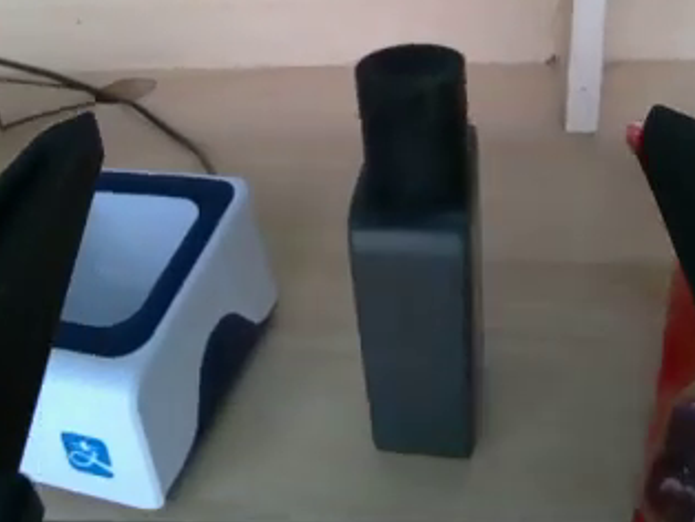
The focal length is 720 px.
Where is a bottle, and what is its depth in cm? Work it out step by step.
Location: (417, 286)
Opposite edges: (350, 252), (474, 250)
Size in the image = √((474 - 350)² + (252 - 250)²) = 124 px
Physical size ≈ 3.6 cm
Distance = focal length · physical size / size in the image = 720 · 3.6 / 124 = 20.9 cm
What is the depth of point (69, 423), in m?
0.246
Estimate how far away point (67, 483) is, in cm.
26.7
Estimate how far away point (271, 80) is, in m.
0.559
